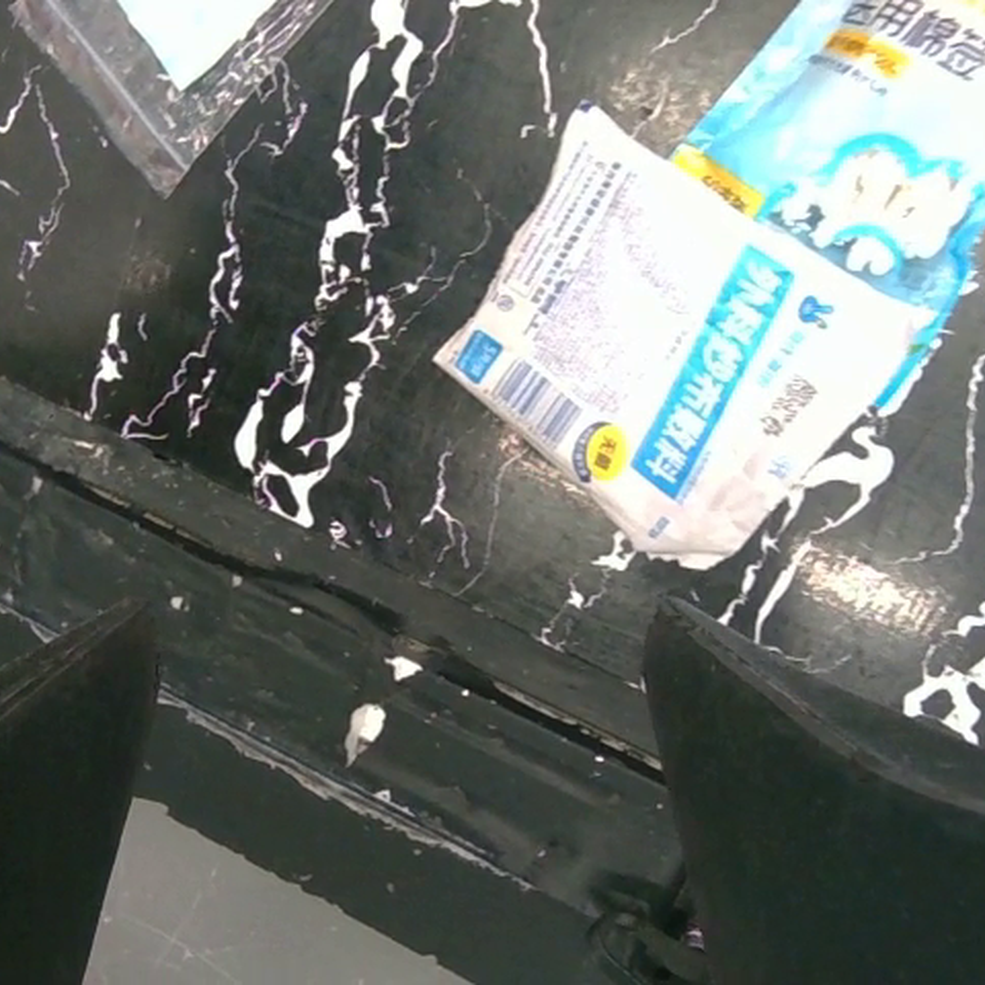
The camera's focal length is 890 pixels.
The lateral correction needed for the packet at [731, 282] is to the right.
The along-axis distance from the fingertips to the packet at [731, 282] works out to 11.8 centimetres.
